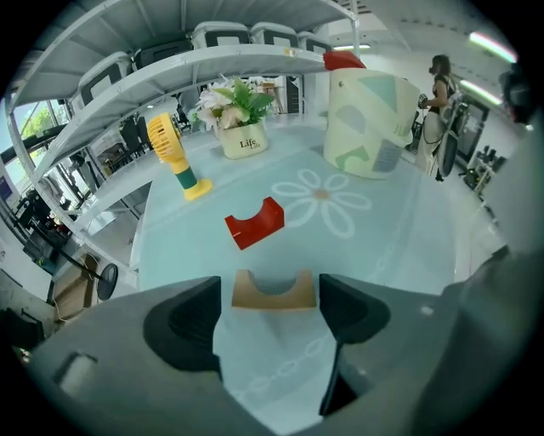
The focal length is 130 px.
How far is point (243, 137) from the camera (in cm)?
28.0
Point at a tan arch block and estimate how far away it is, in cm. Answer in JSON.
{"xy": [274, 301], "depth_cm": 7.6}
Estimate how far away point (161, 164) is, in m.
0.454
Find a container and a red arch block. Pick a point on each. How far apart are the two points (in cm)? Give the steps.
Container: at (371, 124), depth ~ 14.9 cm
Red arch block: at (254, 224), depth ~ 14.6 cm
Offset across the image ~ 23.8 cm
Depth offset = 14.9 - 14.6 = 0.3 cm
Straight-line distance = sqrt(offset across the image**2 + depth offset**2) = sqrt(23.8**2 + 0.3**2) = 23.8 cm
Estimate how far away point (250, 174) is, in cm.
25.1
